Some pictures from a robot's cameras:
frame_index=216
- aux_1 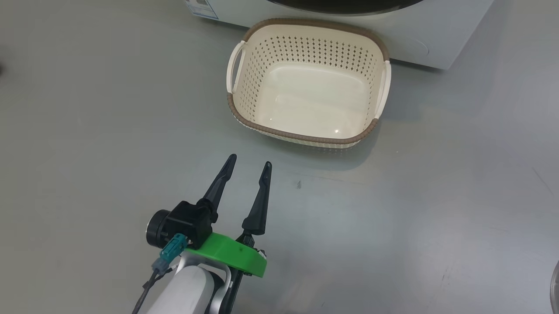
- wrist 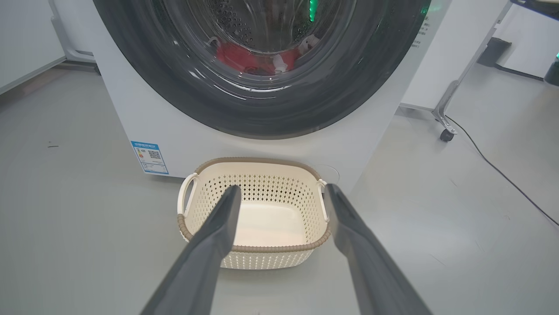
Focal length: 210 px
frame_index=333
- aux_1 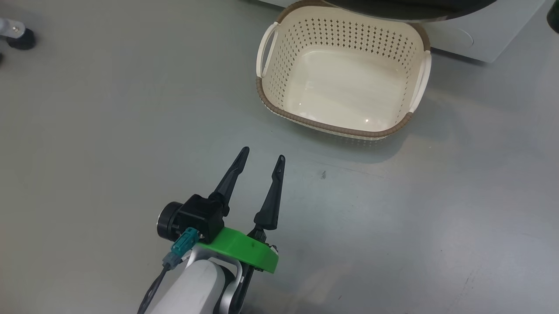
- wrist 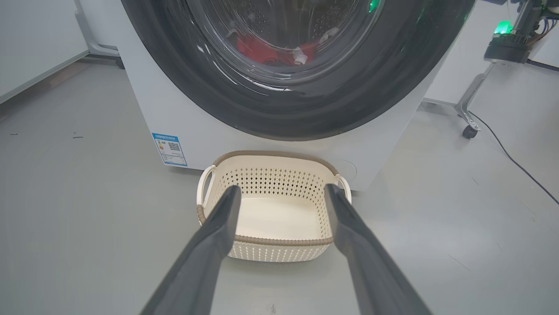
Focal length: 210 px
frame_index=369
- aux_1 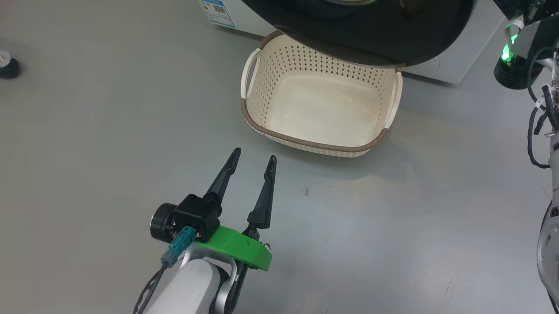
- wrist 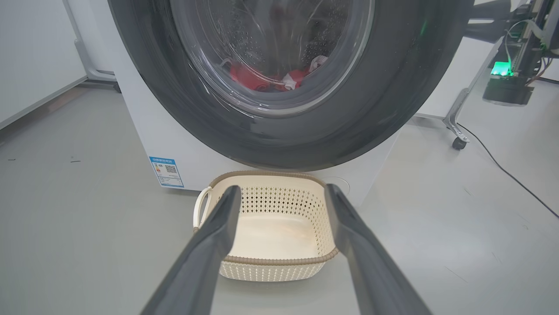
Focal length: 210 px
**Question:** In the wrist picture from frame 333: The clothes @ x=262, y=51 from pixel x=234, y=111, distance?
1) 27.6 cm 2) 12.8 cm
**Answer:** 2)

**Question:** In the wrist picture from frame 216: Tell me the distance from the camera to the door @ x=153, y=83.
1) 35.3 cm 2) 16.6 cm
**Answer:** 1)

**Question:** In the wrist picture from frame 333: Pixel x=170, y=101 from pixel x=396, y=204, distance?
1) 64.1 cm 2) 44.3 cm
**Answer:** 1)

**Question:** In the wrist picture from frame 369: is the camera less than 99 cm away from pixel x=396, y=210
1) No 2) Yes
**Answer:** 2)

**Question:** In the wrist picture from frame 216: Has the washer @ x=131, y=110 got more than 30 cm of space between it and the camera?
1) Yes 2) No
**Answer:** 1)

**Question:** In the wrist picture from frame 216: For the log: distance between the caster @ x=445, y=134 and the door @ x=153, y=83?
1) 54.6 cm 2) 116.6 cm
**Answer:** 2)

